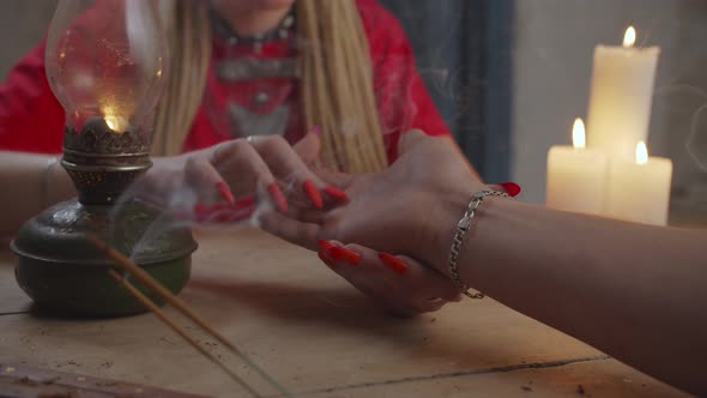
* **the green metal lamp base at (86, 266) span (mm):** 117
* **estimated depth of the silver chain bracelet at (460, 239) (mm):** 679
